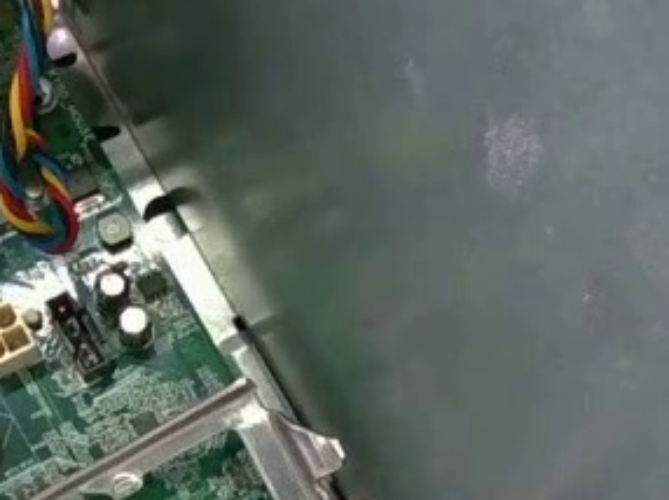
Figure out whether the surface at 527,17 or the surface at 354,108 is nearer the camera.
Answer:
the surface at 527,17
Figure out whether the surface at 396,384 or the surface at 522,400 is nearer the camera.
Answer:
the surface at 522,400
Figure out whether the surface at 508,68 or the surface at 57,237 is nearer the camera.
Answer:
the surface at 508,68
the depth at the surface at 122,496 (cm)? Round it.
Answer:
about 17 cm
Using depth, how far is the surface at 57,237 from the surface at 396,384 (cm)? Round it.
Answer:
about 6 cm
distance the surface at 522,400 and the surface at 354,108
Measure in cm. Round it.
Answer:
about 4 cm
